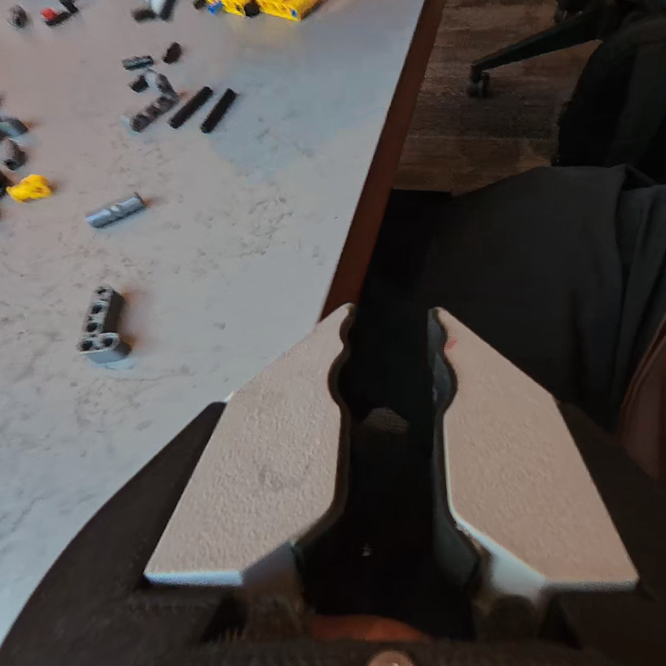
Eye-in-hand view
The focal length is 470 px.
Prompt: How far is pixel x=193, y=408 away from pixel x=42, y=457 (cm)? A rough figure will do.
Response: Roughly 5 cm.

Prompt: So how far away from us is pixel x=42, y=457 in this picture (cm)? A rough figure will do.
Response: Roughly 17 cm.

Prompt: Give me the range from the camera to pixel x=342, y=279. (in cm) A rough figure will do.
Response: Roughly 19 cm.

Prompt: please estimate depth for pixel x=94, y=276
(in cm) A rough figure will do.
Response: Roughly 22 cm.

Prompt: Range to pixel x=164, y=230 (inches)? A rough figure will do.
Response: Roughly 9 in.

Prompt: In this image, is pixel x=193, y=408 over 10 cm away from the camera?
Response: Yes.

